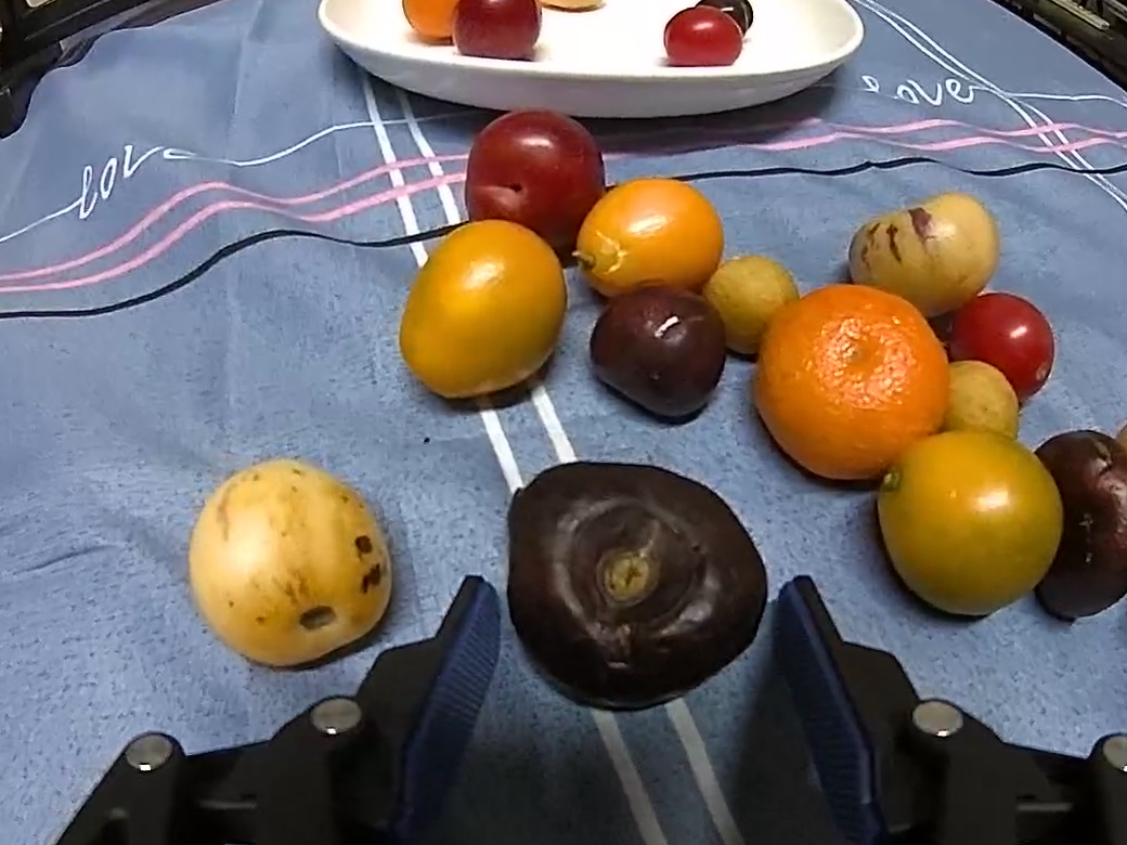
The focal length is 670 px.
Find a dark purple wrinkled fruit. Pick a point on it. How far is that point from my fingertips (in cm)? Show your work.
Where the fingertips would meet: at (633, 592), depth: about 13.1 cm
Dark purple wrinkled fruit: at (637, 580), depth: about 11.0 cm
Forward = object depth - fingertip depth = 11.0 - 13.1 = -2.1 cm
Right of the fingertips: about 0.1 cm
Down from the fingertips: about -0.8 cm
Distance = sqrt(forward^2 + right^2 + down^2) = sqrt((-2.1)^2 + 0.1^2 + (-0.8)^2) = 2.2 cm
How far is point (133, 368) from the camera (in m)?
0.15
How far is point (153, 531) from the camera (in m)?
0.12
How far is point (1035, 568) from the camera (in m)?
0.12
